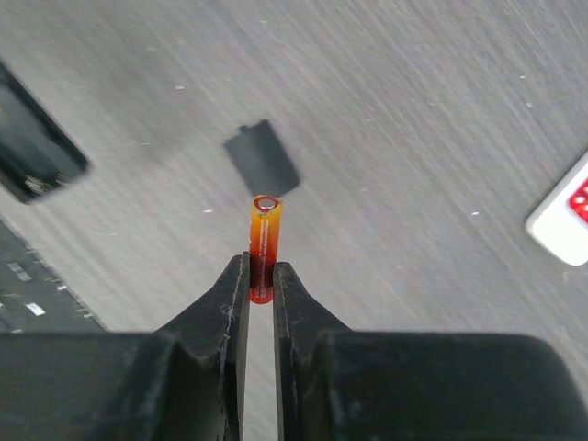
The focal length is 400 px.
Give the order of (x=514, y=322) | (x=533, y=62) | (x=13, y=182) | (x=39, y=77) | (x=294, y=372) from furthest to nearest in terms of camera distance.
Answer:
1. (x=514, y=322)
2. (x=533, y=62)
3. (x=39, y=77)
4. (x=13, y=182)
5. (x=294, y=372)

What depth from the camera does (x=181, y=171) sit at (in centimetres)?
30.2

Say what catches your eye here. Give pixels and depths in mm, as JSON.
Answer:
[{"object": "grey wood-grain table", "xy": [429, 83], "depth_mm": 307}, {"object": "small dark flat cover", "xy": [262, 159], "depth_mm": 300}, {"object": "battery", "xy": [264, 229], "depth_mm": 132}]

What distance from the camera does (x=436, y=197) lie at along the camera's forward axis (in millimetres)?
321

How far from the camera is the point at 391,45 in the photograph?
0.301 m

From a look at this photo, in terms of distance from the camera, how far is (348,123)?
12.08 inches

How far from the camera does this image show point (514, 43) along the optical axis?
0.308m

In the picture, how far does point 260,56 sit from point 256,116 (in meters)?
0.043

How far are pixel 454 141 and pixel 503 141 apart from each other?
3.9cm

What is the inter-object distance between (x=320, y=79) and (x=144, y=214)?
0.558ft

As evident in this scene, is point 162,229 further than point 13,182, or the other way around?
point 162,229

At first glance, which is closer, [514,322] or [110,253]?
[110,253]

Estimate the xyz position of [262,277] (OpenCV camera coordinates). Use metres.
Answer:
(-0.011, 0.019, 0.132)

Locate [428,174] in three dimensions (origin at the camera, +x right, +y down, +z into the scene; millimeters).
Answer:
(105, -36, 318)

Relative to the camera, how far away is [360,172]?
0.313 metres

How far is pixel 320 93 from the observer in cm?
30.2

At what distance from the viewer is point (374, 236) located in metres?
0.322

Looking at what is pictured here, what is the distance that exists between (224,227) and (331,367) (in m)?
0.285
